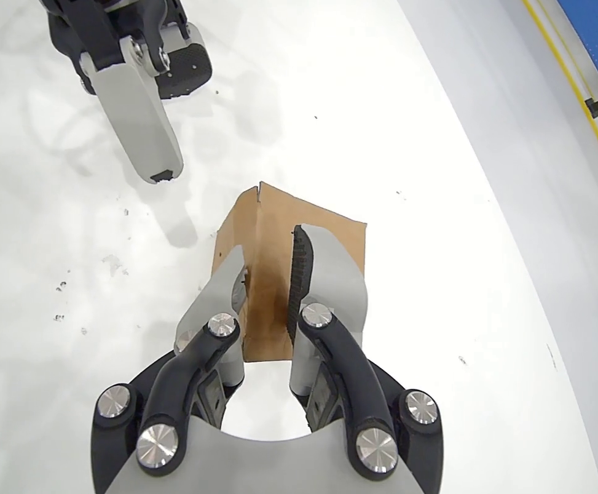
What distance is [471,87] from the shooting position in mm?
1410

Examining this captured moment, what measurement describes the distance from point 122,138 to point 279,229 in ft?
0.25

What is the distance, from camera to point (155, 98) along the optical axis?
0.386 feet

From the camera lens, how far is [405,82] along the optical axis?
340 millimetres

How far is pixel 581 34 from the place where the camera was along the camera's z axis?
5.768ft

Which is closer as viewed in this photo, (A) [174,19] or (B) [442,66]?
(A) [174,19]

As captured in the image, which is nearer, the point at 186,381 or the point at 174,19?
the point at 186,381

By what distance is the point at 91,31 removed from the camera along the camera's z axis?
0.10m

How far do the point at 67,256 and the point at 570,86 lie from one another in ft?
8.76

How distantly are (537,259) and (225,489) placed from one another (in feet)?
5.73

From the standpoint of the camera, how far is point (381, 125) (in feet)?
1.03

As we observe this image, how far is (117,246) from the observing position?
0.670ft

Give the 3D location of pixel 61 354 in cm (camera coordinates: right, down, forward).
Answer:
(-15.6, 7.1, 18.1)

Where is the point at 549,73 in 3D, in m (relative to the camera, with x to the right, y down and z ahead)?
(1.511, -1.041, 1.721)

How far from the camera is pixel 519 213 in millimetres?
1387

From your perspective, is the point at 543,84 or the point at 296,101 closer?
the point at 296,101

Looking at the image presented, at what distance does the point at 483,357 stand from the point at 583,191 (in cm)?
196.4

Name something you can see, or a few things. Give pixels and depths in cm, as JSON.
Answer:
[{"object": "carton", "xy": [286, 205], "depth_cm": 13.4}]
